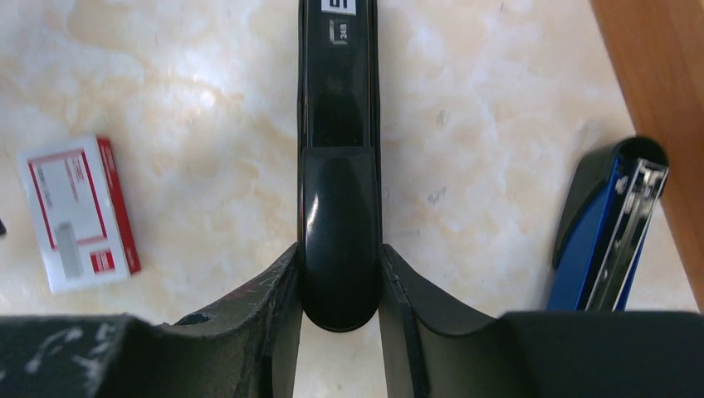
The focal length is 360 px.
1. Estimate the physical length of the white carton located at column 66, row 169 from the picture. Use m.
approx. 0.067 metres
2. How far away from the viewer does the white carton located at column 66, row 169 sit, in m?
approx. 0.163 metres
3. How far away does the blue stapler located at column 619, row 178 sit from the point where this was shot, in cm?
approx. 15.2 centimetres
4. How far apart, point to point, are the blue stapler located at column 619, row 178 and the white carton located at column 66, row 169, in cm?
approx. 24.6 centimetres
